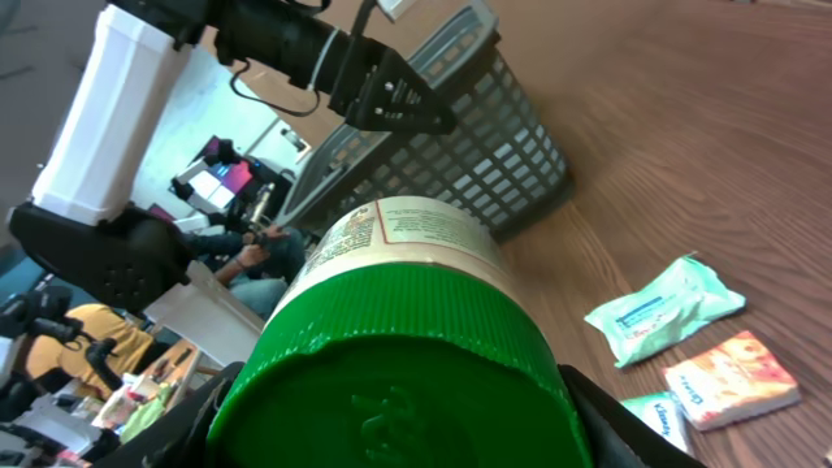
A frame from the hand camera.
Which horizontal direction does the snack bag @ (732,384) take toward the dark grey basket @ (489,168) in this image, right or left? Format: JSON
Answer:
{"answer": "left"}
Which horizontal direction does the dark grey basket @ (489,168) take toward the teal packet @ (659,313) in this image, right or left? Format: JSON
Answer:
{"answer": "right"}
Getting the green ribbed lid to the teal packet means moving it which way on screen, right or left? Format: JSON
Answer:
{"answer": "right"}
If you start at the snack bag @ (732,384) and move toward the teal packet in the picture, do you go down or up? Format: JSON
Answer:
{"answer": "up"}
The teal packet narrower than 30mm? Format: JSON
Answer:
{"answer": false}
